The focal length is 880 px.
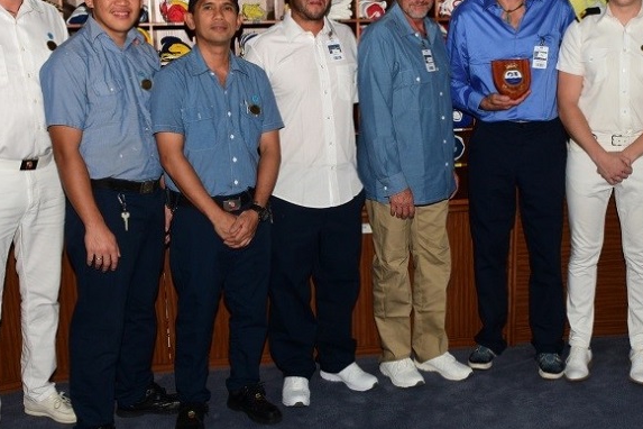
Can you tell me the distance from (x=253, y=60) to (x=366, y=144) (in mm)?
598

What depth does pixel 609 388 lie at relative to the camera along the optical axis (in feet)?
12.9

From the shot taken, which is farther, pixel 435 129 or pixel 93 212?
pixel 435 129

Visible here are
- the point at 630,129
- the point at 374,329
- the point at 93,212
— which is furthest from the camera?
the point at 374,329

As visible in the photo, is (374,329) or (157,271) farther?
(374,329)

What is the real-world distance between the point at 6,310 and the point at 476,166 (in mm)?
2260

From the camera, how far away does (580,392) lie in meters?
3.90

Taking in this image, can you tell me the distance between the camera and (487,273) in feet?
13.7

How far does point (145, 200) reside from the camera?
11.0 ft

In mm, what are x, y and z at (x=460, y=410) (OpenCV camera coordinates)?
(600, 844, 3746)

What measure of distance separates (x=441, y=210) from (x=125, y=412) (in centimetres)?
164

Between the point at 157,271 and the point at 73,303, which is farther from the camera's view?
the point at 73,303

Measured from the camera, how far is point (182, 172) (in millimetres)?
3280

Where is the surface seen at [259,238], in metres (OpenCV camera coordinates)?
(-0.25, 0.10, 3.53)

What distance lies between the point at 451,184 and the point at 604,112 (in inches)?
29.1

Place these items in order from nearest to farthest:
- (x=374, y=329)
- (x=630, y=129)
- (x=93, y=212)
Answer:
1. (x=93, y=212)
2. (x=630, y=129)
3. (x=374, y=329)

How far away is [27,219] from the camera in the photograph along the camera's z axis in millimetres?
3451

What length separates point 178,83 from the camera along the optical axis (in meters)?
3.29

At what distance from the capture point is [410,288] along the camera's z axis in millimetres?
4063

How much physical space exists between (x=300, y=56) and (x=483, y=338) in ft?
5.44

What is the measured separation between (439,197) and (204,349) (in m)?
1.23

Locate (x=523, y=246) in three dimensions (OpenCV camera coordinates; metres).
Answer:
(1.04, 0.16, 4.48)

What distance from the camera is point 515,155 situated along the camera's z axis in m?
3.92
